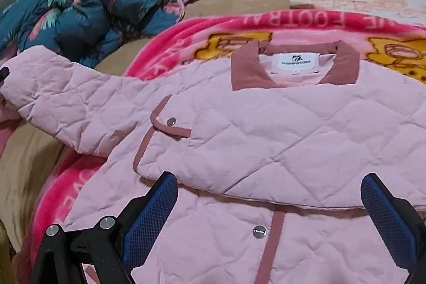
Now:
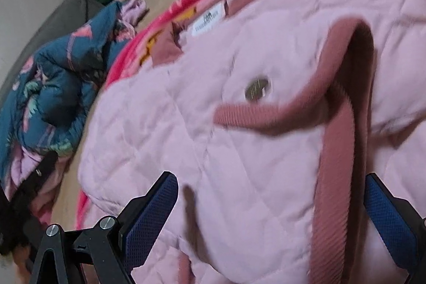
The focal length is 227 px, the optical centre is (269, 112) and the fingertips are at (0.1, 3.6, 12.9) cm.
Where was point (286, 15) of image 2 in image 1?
[391, 114]
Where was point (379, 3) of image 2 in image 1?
out of view
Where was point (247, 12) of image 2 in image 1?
[356, 89]
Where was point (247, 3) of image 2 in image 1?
[350, 77]
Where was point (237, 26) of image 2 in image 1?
[347, 96]
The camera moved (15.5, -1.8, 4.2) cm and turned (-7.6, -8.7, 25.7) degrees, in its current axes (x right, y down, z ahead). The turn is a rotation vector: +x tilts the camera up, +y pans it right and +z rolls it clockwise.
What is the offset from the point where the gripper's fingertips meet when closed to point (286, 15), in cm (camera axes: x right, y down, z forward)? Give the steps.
Match in image 1: (391, 114)
Lens distortion: too large to triangulate
Estimated depth ≈ 18.6 cm
Right of the camera ≈ 1.5 cm
Down from the camera ≈ -8.5 cm
From the fingertips = (right, down, depth) - fingertips = (1.5, -8.5, 18.6) - (0.1, 3.6, 12.9) = (1.4, -12.1, 5.7) cm
Would closing now pinch that exact spot? no
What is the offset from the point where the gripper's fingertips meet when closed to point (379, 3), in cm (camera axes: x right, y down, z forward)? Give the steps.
Match in image 1: out of view, so can't triangulate
Estimated depth ≈ 14.1 cm
Right of the camera ≈ 8.2 cm
Down from the camera ≈ -8.1 cm
From the fingertips = (right, down, depth) - fingertips = (8.2, -8.1, 14.1) - (0.1, 3.6, 12.9) = (8.1, -11.7, 1.2) cm
Would closing now pinch that exact spot? no
